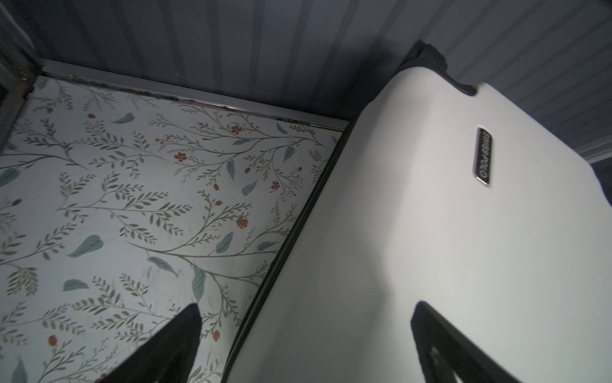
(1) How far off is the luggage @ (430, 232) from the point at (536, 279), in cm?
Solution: 8.6 cm
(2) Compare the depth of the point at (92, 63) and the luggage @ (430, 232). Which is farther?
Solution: The point at (92, 63), it's more distant.
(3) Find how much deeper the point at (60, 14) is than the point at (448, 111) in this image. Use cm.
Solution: The point at (60, 14) is 9.2 cm farther back.
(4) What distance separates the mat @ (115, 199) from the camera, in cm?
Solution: Close to 27.3 cm.
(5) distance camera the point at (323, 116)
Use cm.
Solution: The point at (323, 116) sits about 43.6 cm away.
